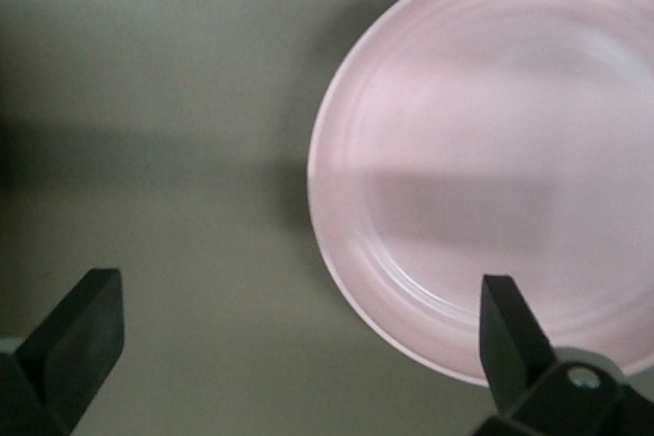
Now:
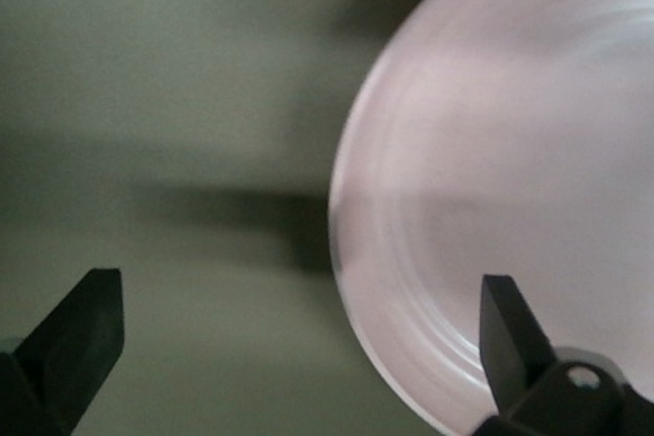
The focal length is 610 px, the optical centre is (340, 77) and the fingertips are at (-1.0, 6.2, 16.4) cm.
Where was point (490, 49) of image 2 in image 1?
[418, 65]
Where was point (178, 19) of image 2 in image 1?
[201, 51]
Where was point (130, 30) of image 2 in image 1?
[169, 60]
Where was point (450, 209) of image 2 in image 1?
[398, 183]
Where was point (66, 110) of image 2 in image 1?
[125, 116]
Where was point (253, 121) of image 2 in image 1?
[254, 122]
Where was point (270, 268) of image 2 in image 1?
[269, 228]
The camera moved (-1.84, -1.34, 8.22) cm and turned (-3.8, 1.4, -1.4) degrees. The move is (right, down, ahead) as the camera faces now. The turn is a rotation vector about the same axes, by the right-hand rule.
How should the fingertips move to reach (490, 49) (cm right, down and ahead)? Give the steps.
Match in image 1: (418, 65)
Lens distortion: small
With the camera's turn undone = (418, 65) rotated by (3.8, -1.4, 1.4) degrees = (404, 26)
Shift in x = 404 - 490 = -86 px
Pixels from centre = 404 - 340 = 64 px
Depth = (focal length * move right - pixels from centre * move ahead) / shift = (610 * (-1.84) - 64 * 8.22) / (-86) = (-1122.4 - 526.08) / (-86) = -1648.48 / (-86) = 19.2 cm
Right of the camera = (x - centre x) * depth / focal length = (490 - 340) * 19.2 / 610 = 4.7 cm
Down from the camera = (y - centre y) * depth / focal length = (49 - 77) * 19.2 / 610 = -0.9 cm
From the fingertips = (right, down, depth) - fingertips = (4.7, -0.9, 19.2) - (-1.0, 6.2, 16.4) = (5.7, -7.1, 2.8) cm
Between the fingers? no
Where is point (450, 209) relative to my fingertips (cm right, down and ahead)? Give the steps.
Match in image 1: (398, 183)
Lens distortion: small
With the camera's turn undone = (398, 183) rotated by (3.8, -1.4, 1.4) degrees = (380, 143)
Shift in x = 380 - 450 = -70 px
Pixels from centre = 380 - 340 = 40 px
Depth = (focal length * move right - pixels from centre * move ahead) / shift = (610 * (-1.84) - 40 * 8.22) / (-70) = (-1122.4 - 328.8) / (-70) = -1451.2 / (-70) = 20.7 cm
Right of the camera = (x - centre x) * depth / focal length = (450 - 340) * 20.7 / 610 = 3.7 cm
Down from the camera = (y - centre y) * depth / focal length = (209 - 77) * 20.7 / 610 = 4.5 cm
From the fingertips = (right, down, depth) - fingertips = (3.7, 4.5, 20.7) - (-1.0, 6.2, 16.4) = (4.7, -1.7, 4.3) cm
Between the fingers? no
